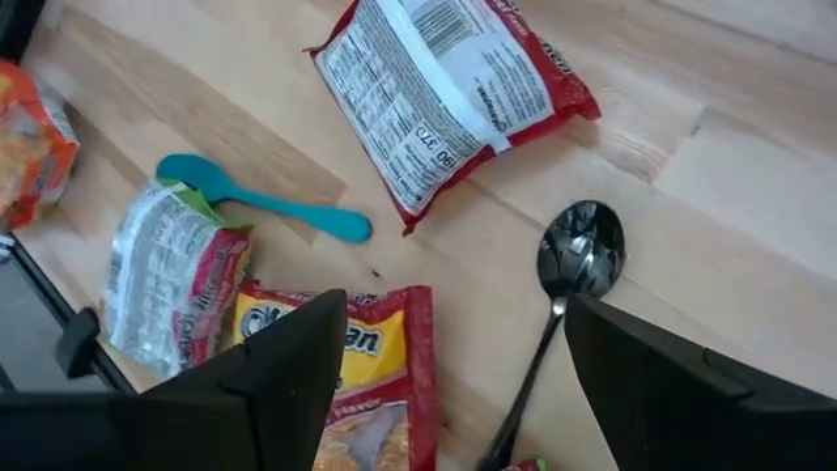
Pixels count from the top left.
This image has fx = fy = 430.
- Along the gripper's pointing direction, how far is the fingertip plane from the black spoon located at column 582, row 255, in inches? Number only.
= 3.4
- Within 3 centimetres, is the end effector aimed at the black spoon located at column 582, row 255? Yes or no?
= No.
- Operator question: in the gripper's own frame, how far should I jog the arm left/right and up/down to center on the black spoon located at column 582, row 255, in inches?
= right by 2.6; down by 0.8
